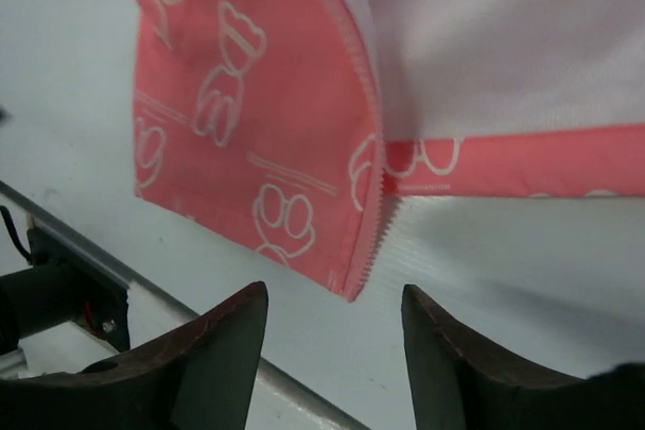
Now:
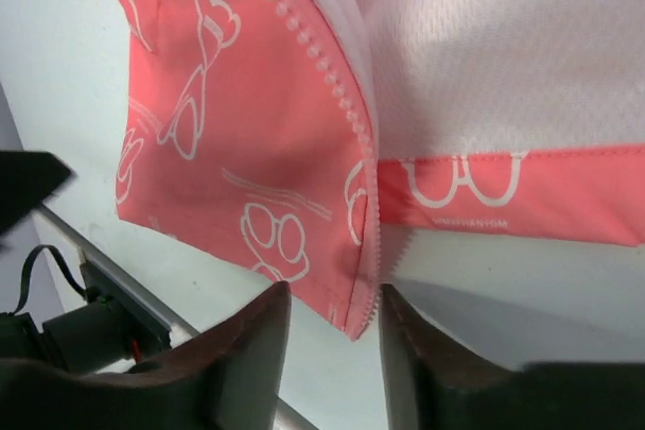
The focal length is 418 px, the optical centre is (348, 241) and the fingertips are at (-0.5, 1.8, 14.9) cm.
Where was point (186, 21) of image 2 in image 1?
[209, 29]
